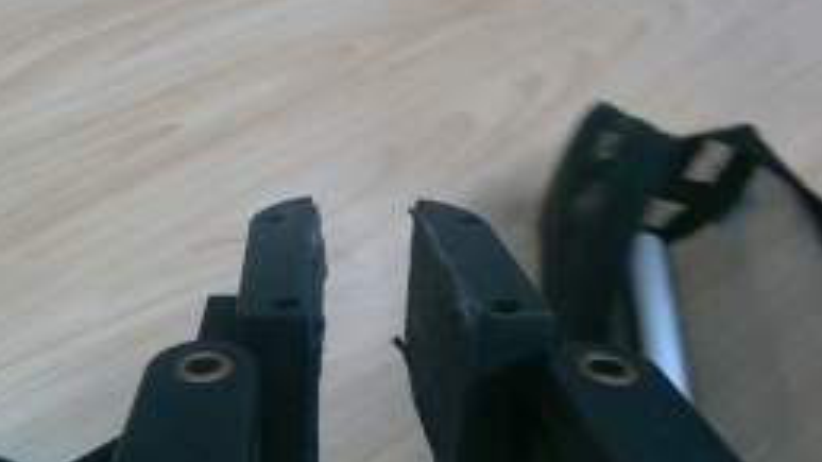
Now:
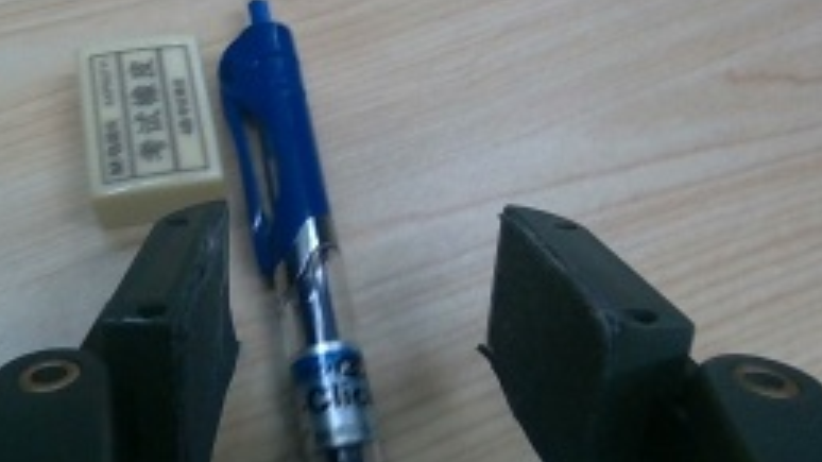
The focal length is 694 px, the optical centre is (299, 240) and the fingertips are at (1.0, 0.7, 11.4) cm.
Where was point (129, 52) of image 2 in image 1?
out of view
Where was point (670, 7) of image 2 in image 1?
[165, 207]
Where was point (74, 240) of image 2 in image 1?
out of view
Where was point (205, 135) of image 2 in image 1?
out of view
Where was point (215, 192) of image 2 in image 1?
out of view
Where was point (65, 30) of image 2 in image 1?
out of view
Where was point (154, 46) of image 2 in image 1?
out of view
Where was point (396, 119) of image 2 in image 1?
out of view
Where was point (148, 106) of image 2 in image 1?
out of view
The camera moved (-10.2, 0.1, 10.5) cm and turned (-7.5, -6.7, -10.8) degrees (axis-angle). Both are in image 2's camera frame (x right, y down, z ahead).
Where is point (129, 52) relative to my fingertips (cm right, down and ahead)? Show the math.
In image 1: out of view, so can't triangulate
Estimated depth ~ 12.5 cm
Right of the camera = (x - centre x) * depth / focal length = (129 - 299) * 12.5 / 694 = -3.1 cm
Down from the camera = (y - centre y) * depth / focal length = (52 - 240) * 12.5 / 694 = -3.4 cm
Offset = (right, down, depth) - fingertips = (-3.1, -3.4, 12.5) - (1.0, 0.7, 11.4) = (-4.1, -4.1, 1.1) cm
Between the fingers? no
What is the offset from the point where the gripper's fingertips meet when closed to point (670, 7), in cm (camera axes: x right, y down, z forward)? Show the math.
In image 1: (165, 207)
Lens distortion: small
With the camera's turn undone = (165, 207) rotated by (7.5, 6.7, 10.8) degrees = (263, 99)
Disparity in x = 263 - 670 = -407 px
Pixels from centre = 263 - 299 = -36 px
Depth = (focal length * move right - pixels from centre * move ahead) / disparity = (694 * (-10.2) - (-36) * 10.5) / (-407) = (-7078.8 - (-378)) / (-407) = -6700.8 / (-407) = 16.5 cm
Right of the camera = (x - centre x) * depth / focal length = (670 - 299) * 16.5 / 694 = 8.8 cm
Down from the camera = (y - centre y) * depth / focal length = (7 - 240) * 16.5 / 694 = -5.5 cm
Offset = (right, down, depth) - fingertips = (8.8, -5.5, 16.5) - (1.0, 0.7, 11.4) = (7.8, -6.2, 5.1) cm
Between the fingers? no
